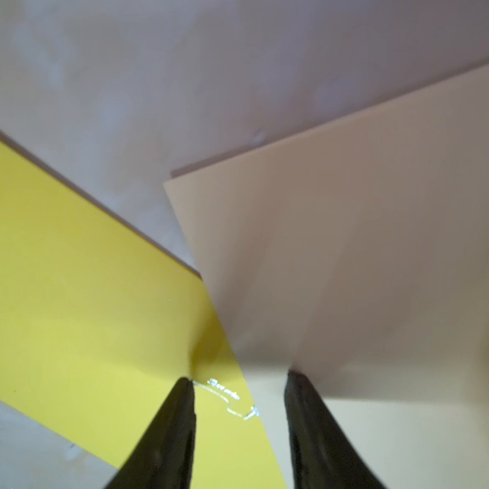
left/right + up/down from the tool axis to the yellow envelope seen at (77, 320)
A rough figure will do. 61 mm to the left, then 16 mm up
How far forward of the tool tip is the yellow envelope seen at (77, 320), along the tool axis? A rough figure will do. 15 mm
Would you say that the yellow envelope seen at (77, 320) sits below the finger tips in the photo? no
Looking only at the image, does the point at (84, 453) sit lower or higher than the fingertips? lower
